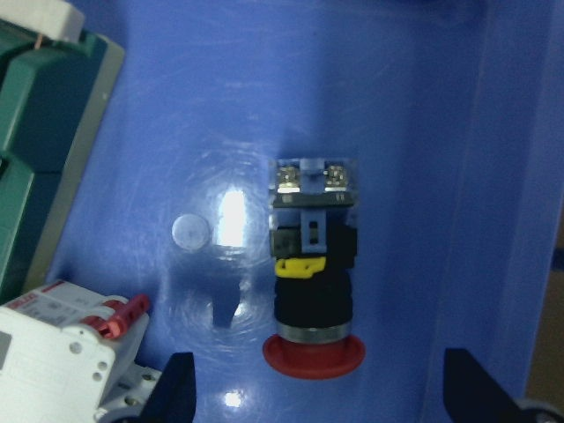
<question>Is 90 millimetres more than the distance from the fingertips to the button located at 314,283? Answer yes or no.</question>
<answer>Yes.</answer>
